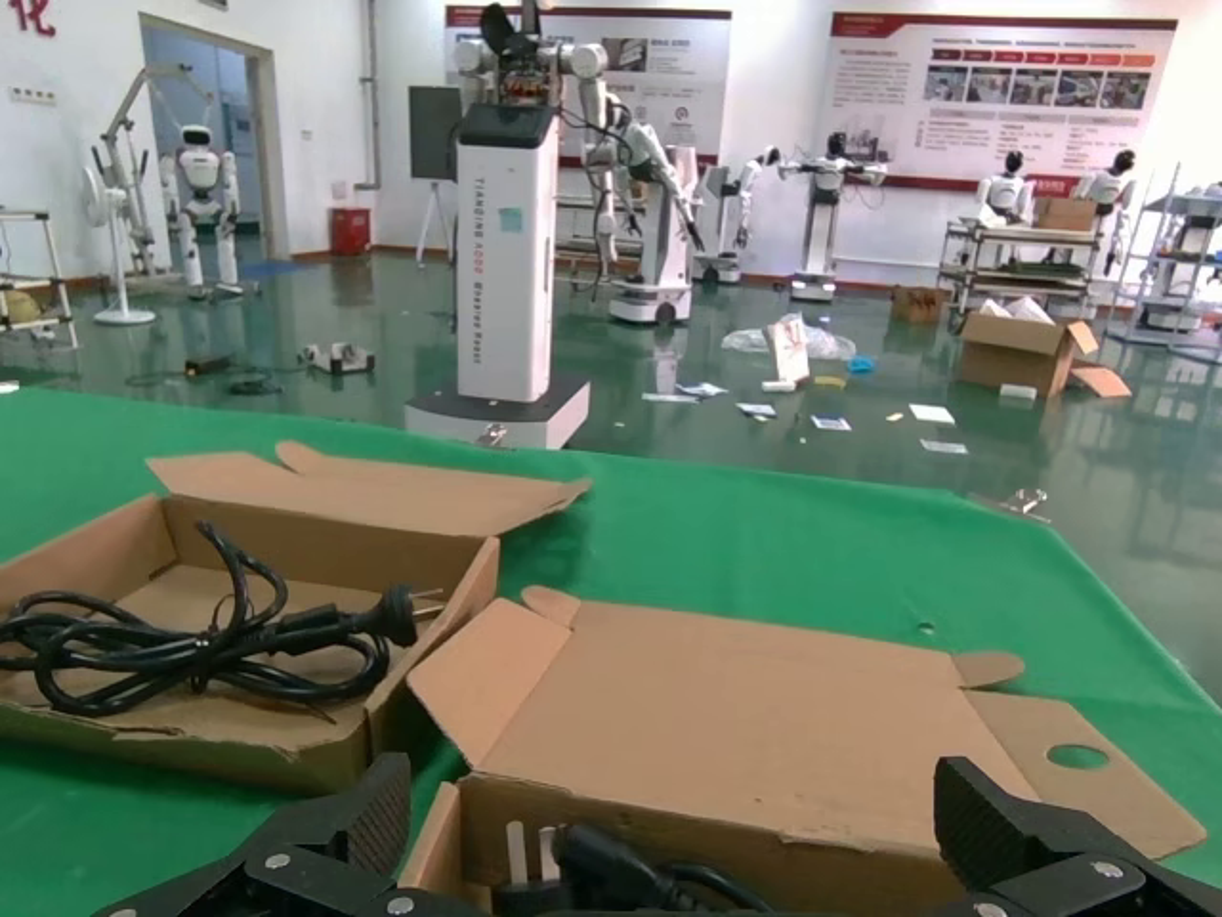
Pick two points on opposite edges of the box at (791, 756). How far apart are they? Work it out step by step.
Real size ~ 30.2 cm
Endpoints: (451, 738), (1144, 776)
Size in pixels = sqrt((1144 - 451)**2 + (776 - 738)**2) = 694 px
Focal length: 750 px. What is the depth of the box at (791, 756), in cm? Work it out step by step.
Depth = focal length * real size / size in pixels = 750 * 30.2 / 694 = 32.6 cm
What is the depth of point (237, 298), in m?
5.714
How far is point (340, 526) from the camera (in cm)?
50.5
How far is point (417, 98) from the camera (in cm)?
711.6
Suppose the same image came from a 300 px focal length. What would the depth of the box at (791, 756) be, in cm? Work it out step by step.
Depth = focal length * real size / size in pixels = 300 * 30.2 / 694 = 13.1 cm
